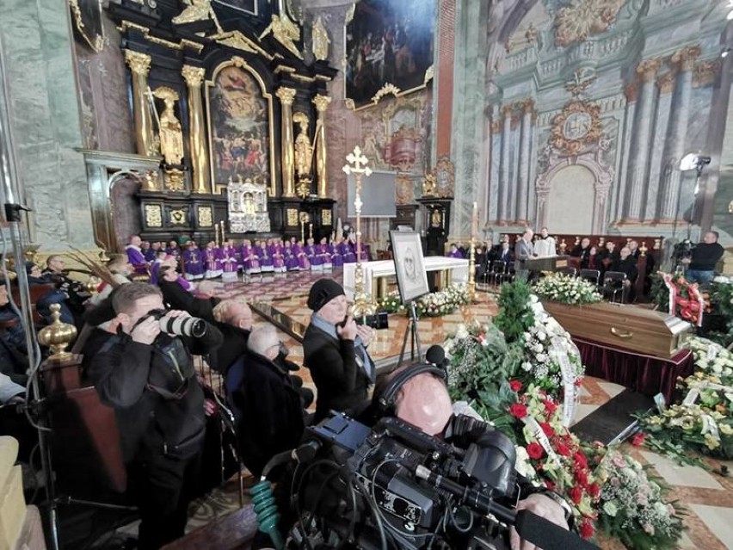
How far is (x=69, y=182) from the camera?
627cm

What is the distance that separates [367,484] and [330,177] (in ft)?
58.3

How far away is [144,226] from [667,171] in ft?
55.7

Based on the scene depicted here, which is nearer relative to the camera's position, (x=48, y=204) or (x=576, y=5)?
(x=48, y=204)

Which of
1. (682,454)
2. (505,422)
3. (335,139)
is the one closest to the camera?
(505,422)

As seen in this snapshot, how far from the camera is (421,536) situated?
2.64 feet

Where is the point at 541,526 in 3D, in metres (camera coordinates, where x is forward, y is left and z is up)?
(0.64, -0.34, -0.49)

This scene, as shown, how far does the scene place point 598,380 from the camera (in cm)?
400

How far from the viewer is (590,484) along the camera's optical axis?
2006mm

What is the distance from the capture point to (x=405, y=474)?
88 cm

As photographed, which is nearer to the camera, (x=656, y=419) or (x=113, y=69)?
(x=656, y=419)

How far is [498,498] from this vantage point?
79cm

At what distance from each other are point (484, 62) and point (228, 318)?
539 inches

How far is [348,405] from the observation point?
2.05 metres

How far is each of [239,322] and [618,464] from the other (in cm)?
274

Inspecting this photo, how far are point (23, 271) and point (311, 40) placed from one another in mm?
19651

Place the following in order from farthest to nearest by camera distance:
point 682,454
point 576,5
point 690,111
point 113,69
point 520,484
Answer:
1. point 113,69
2. point 576,5
3. point 690,111
4. point 682,454
5. point 520,484

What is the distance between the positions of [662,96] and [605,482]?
1081 centimetres

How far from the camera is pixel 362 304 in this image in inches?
226

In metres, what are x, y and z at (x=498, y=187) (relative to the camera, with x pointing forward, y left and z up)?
(12.19, -4.83, 3.21)

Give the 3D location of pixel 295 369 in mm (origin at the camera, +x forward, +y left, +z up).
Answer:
(2525, 538, -718)

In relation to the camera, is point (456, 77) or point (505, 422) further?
point (456, 77)

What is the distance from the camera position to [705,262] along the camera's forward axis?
6723 mm
